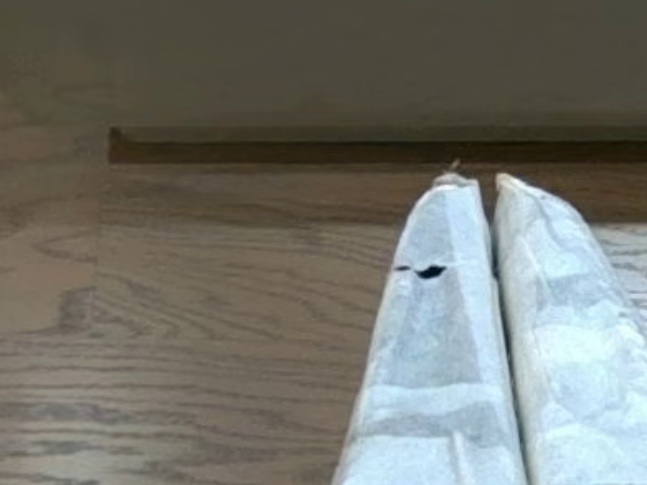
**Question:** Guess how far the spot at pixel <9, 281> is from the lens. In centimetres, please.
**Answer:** 96.7 centimeters.

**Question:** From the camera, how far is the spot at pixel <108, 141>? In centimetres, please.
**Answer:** 99.6 centimeters.

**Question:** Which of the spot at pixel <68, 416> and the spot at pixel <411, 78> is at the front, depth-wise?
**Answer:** The spot at pixel <411, 78>.

